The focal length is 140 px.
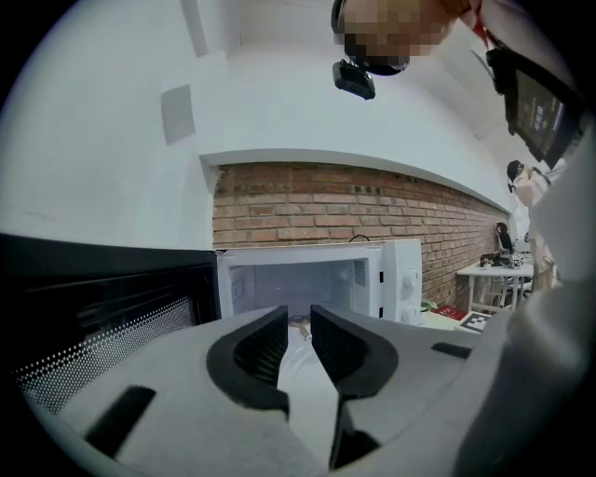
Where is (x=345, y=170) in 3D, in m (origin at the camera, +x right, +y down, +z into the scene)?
(0.268, -0.369, 0.713)

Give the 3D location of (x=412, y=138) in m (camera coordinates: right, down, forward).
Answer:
(0.703, -0.604, 0.613)

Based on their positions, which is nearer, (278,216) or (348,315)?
(348,315)

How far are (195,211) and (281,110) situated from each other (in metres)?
0.586

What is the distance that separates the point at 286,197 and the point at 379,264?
0.515 m

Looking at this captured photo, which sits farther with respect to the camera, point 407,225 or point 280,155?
point 407,225

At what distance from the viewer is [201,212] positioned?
1.741 ft

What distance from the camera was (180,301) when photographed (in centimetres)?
13.4

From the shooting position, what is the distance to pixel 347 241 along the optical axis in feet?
2.153

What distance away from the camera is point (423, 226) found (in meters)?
0.722

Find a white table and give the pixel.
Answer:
(489,275)

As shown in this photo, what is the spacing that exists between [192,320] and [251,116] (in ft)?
2.417

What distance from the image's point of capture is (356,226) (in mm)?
672

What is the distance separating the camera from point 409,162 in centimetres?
59.1

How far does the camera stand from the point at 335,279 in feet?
1.483

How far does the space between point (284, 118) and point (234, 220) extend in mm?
518

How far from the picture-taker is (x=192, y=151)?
44.0 centimetres

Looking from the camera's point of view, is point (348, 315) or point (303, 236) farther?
point (303, 236)
